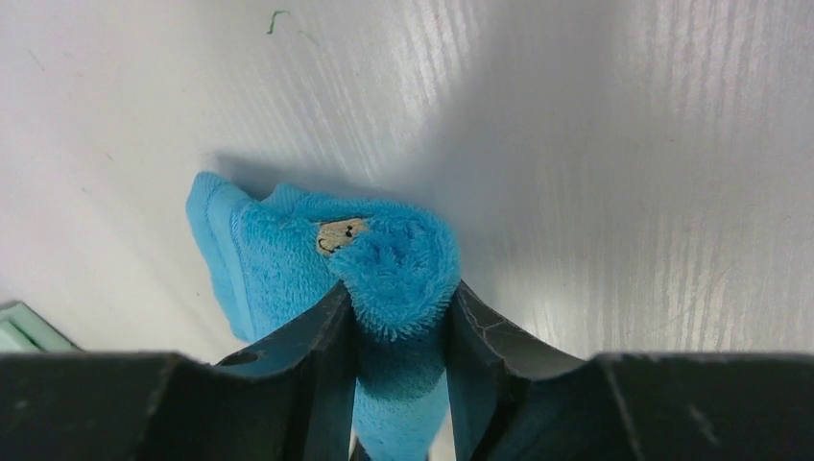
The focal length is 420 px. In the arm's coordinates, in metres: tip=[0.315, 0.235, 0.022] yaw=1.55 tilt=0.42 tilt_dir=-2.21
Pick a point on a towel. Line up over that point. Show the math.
Towel: pixel (286, 244)
Going straight down, the gripper lands at: (400, 278)
Offset right in the picture ~ -0.038 m
Offset up in the picture ~ 0.013 m
Picture right, in the arm's axes = (cos(yaw), sin(yaw)) = (cos(1.55), sin(1.55)) = (0.021, 1.000)
Picture up, in the arm's axes = (-sin(yaw), cos(yaw)) = (-1.000, 0.021)
Move = offset right * picture right + offset up * picture up = -0.038 * (0.021, 1.000) + 0.013 * (-1.000, 0.021) = (-0.014, -0.038) m
Target = tip + move = (0.315, 0.235) + (-0.014, -0.038) = (0.301, 0.197) m
Distance to move = sqrt((-0.014)**2 + (-0.038)**2) = 0.040 m
Lined up before moving (within 0.02 m)? 0.040 >= 0.02, so no
